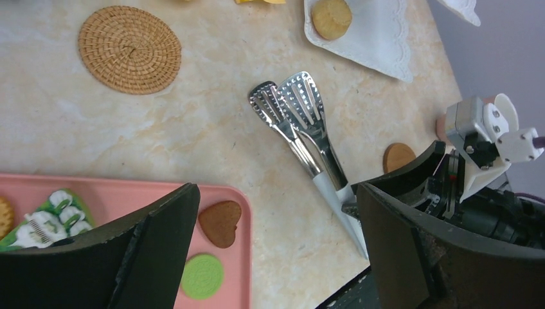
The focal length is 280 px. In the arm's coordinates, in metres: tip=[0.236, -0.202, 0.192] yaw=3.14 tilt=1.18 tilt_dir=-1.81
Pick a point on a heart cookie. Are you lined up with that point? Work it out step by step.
Heart cookie: at (220, 223)
Spot straight below the gripper: (195, 208)
Error right in the image ≈ 0.025 m
Error up in the image ≈ -0.015 m
Image right, in the arm's axes = (cos(yaw), sin(yaw)) = (cos(3.14), sin(3.14)) = (-1.000, 0.002)
Image up, in the arm's axes = (-sin(yaw), cos(yaw)) = (-0.002, -1.000)
Move = error right × image right + error up × image up = 0.025 × (-1.000, 0.002) + (-0.015) × (-0.002, -1.000) = (-0.025, 0.015) m
New position = tip + move = (0.236, -0.202) + (-0.025, 0.015) = (0.211, -0.187) m
Distance to move = √((-0.025)² + 0.015²) = 0.029 m
Lined up (within 0.02 m)? 0.029 ≥ 0.02, so no
